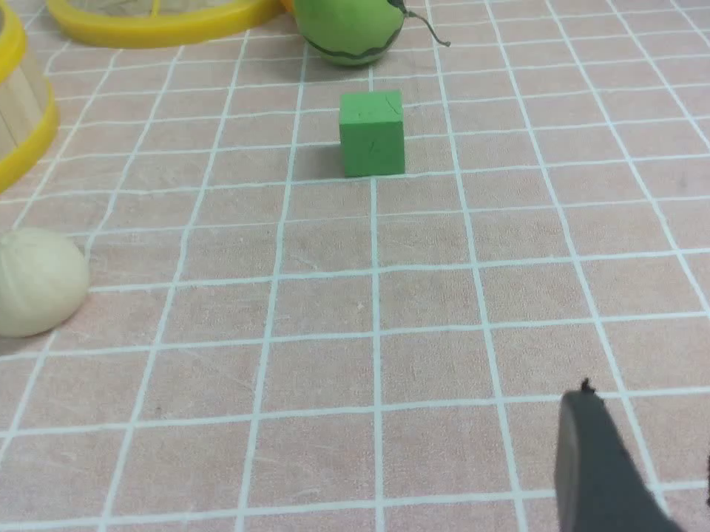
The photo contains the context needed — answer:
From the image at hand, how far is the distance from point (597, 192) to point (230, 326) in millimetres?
202

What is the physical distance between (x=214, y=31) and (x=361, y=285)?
0.304 m

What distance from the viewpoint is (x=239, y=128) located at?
1.418 ft

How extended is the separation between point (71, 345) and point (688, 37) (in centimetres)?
44.5

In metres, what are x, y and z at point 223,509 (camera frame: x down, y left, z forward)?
(0.087, 0.047, 0.242)

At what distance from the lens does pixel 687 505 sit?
0.224 metres

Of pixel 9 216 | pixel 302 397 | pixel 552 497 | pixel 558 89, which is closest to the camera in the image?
pixel 552 497

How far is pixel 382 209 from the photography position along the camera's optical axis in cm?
35.8

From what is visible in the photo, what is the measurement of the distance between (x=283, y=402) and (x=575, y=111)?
26.4 centimetres

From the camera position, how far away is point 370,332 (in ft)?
0.970

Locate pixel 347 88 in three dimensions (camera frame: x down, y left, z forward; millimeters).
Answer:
(-120, 5, 458)

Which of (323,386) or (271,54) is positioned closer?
(323,386)

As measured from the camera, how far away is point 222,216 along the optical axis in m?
0.367

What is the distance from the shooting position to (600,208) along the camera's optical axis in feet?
1.123

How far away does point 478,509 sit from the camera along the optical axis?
23.1 cm

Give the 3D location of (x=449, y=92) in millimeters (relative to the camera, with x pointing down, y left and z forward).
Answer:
(-114, -62, 441)

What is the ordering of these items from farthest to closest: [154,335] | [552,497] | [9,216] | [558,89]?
[558,89], [9,216], [154,335], [552,497]

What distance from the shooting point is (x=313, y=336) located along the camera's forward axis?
298 millimetres

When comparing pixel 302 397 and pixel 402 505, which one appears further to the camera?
pixel 302 397

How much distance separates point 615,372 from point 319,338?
0.412 ft

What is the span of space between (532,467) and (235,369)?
12.8 cm

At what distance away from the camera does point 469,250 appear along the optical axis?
329 mm

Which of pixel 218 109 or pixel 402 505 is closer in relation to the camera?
pixel 402 505
